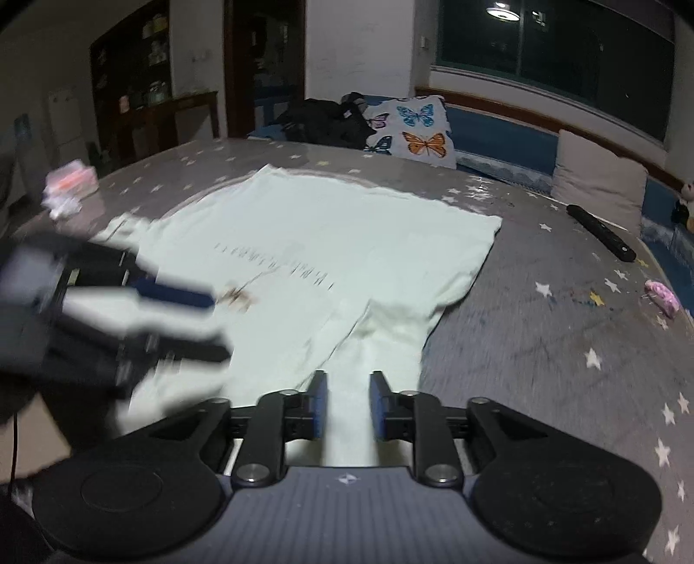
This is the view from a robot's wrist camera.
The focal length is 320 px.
The depth of the point at (357, 133) exceeds that of the point at (311, 362) by 128 centimetres.
The range from the camera to the point at (267, 280) is 27 centimetres.
The 3D distance between the point at (285, 510) and the point at (357, 133) comes to 169 centimetres.
Looking at the point at (391, 101) and the point at (404, 483), the one further back is the point at (391, 101).
Seen from the camera, the point at (285, 510) lies at a depth of 5 centimetres.
The segment joining the point at (529, 332) and the point at (267, 280) has a length of 23 centimetres.
